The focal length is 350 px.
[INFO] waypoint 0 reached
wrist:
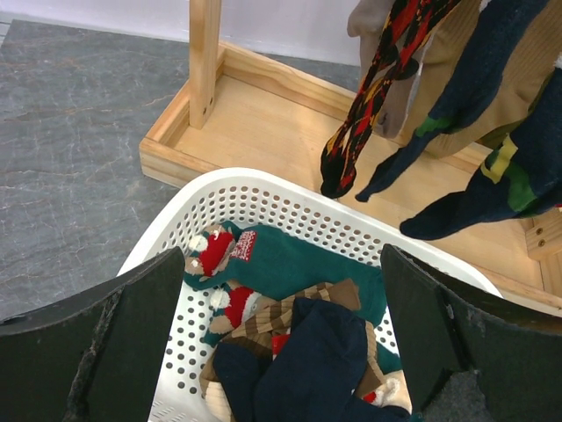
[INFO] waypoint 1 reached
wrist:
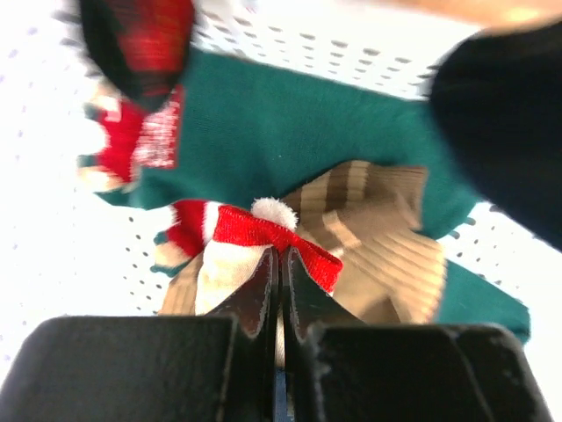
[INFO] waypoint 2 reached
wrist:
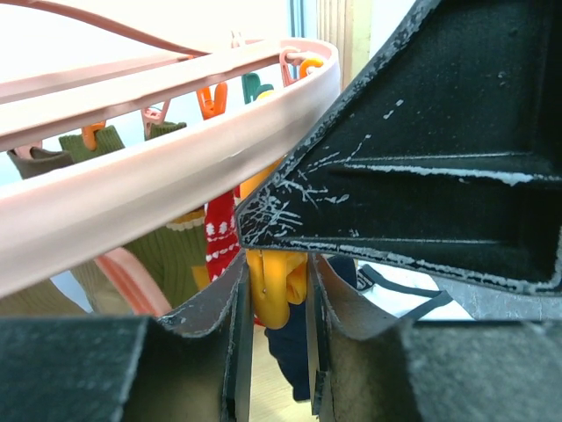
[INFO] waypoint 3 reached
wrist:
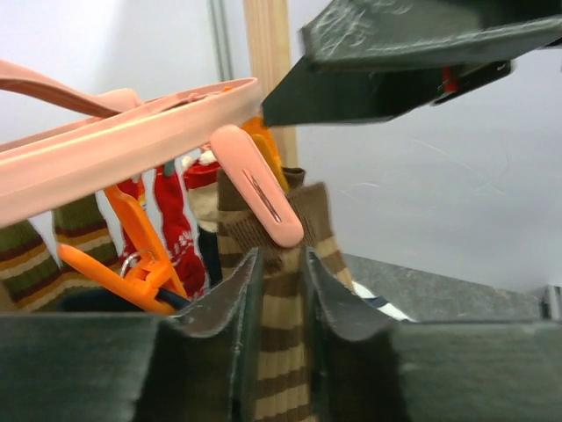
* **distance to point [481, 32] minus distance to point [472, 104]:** -49.3 cm.
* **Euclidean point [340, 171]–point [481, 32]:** 68.1 cm.
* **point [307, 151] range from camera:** 81.3 cm.
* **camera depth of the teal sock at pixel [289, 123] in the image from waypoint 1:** 18.1 cm.
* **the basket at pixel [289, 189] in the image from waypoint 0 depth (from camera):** 35.0 cm.
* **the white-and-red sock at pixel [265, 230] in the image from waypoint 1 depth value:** 14.4 cm.
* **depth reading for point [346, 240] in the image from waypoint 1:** 17.6 cm.
